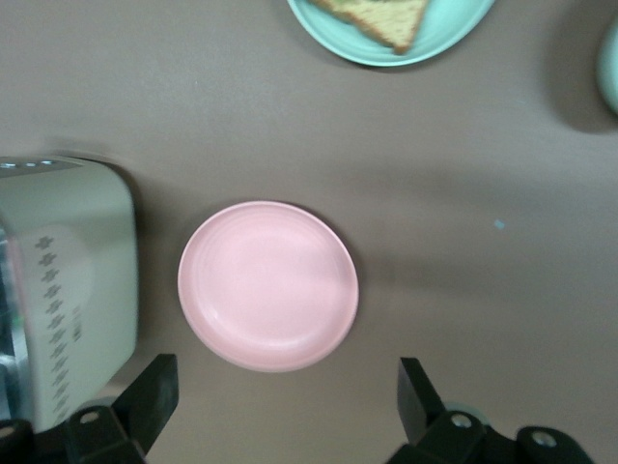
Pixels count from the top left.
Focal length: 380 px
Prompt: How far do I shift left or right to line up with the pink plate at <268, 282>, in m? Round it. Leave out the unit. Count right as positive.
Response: -0.04

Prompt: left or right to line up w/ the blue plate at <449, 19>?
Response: right

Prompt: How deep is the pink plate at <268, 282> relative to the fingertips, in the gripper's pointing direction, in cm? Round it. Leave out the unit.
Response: 26

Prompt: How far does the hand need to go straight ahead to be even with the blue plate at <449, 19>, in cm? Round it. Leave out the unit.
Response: 20

